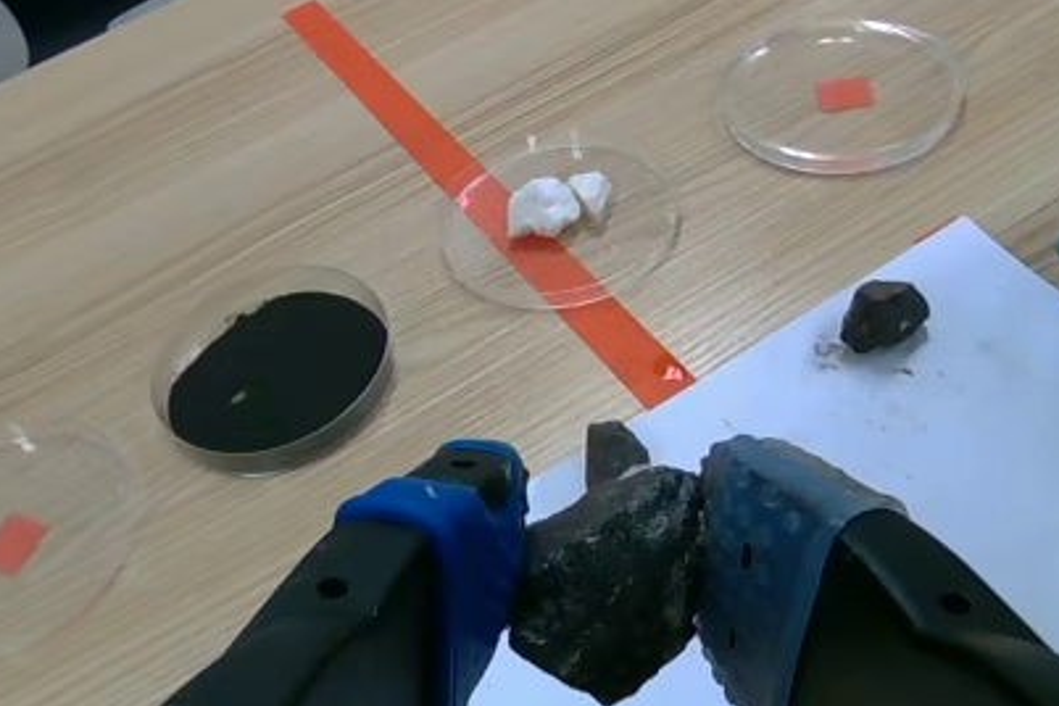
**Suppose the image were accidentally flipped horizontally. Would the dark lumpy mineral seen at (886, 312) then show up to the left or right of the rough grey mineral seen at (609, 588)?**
left

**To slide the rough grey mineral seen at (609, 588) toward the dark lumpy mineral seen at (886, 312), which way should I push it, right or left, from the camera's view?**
right

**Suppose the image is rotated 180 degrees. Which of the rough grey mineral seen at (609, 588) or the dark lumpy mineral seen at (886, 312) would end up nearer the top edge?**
the rough grey mineral

